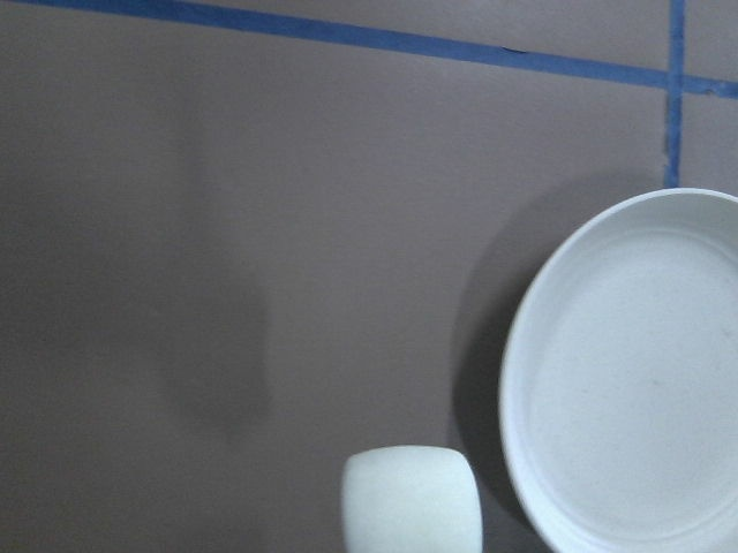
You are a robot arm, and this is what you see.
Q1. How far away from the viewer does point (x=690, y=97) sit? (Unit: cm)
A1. 29.6

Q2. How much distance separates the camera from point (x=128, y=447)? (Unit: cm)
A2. 23.1

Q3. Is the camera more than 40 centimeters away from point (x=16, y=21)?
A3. Nope

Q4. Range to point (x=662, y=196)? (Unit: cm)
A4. 25.7

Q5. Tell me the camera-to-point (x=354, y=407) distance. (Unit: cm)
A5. 25.2

